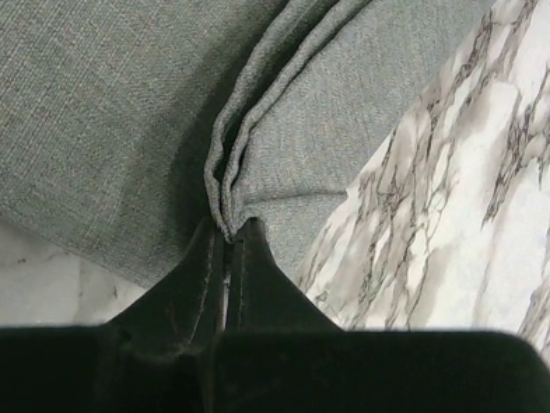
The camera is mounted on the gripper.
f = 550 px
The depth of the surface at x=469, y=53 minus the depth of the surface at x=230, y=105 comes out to 3 in.
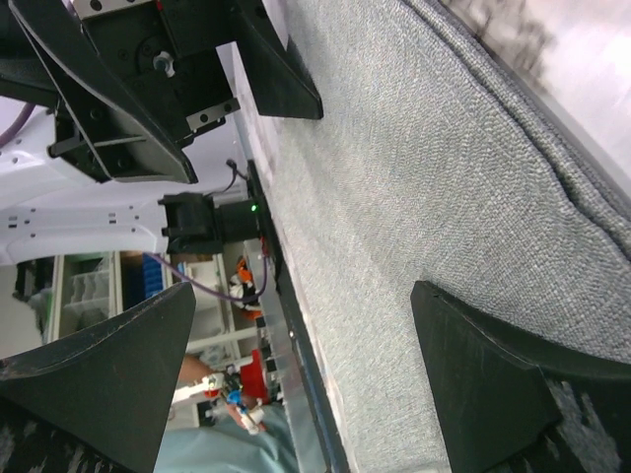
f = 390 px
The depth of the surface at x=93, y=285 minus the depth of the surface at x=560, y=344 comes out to 92 in.
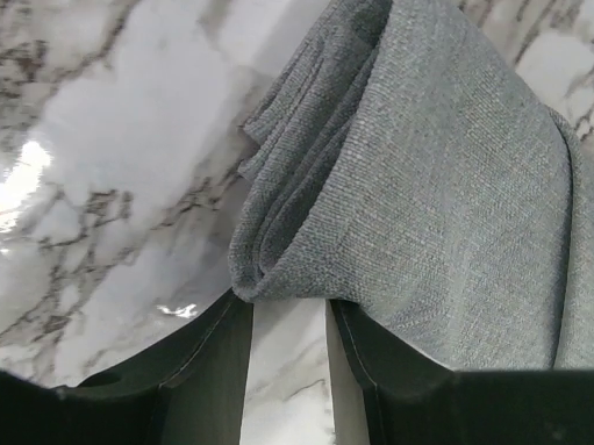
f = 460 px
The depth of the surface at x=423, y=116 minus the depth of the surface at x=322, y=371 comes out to -2 in.
